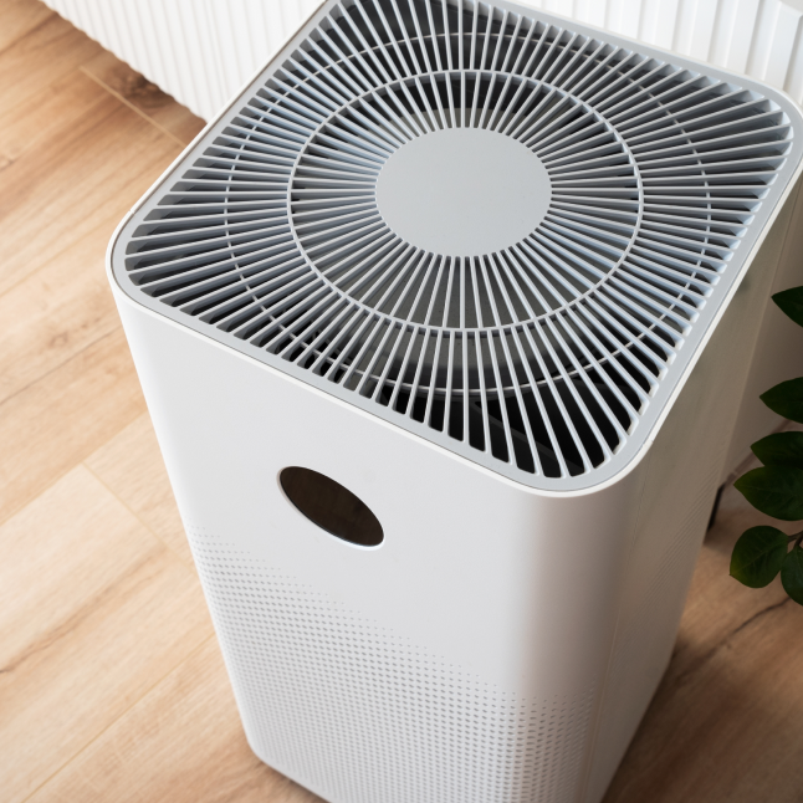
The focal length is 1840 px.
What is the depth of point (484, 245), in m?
0.821
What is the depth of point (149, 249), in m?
0.842
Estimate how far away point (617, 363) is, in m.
0.785
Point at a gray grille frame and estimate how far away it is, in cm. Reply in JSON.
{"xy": [540, 354], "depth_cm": 79.3}
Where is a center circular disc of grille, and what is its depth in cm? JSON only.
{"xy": [463, 192], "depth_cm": 84.0}
